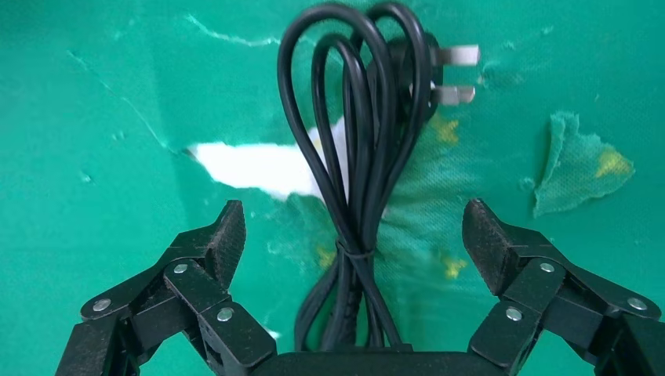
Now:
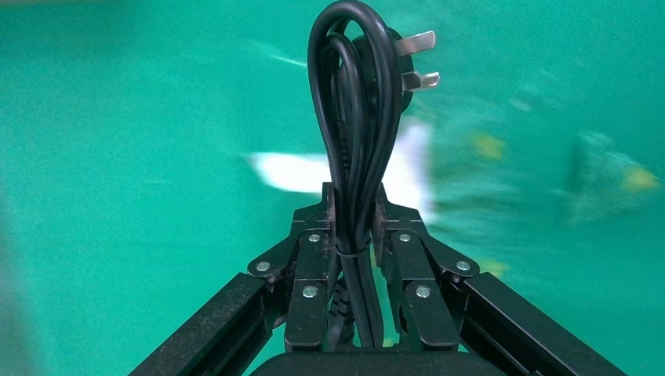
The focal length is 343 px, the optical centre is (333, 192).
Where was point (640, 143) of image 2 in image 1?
[613, 123]
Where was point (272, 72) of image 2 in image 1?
[199, 49]
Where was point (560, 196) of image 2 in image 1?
[526, 184]
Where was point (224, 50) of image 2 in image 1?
[143, 24]
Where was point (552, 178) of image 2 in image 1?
[517, 164]
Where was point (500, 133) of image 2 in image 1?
[459, 114]
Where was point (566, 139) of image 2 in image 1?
[532, 120]
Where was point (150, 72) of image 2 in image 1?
[61, 51]
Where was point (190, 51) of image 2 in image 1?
[104, 25]
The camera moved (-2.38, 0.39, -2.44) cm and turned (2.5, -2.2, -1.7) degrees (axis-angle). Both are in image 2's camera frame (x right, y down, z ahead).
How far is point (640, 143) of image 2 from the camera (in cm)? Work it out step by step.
Same point in image 1: (613, 123)
Lens distortion: small
With the camera's turn undone = (613, 123) rotated by (-2.5, 2.2, 1.7) degrees = (635, 145)
Disparity in x = 635 − 640 = -5 px, too small to triangulate
Depth ≈ 16.5 cm
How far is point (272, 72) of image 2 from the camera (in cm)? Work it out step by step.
Same point in image 1: (199, 49)
Lens distortion: small
With the camera's turn undone = (199, 49) rotated by (-2.5, 2.2, 1.7) degrees = (220, 65)
Disparity in x = 220 − 272 = -52 px
Pixels from centre = 220 − 333 = -113 px
Depth = (focal length × move right − pixels from centre × move ahead) / disparity = (343 × (-2.38) − (-113) × (-2.44)) / (-52) = (-816.34 − 275.72) / (-52) = -1092.06 / (-52) = 21.0 cm
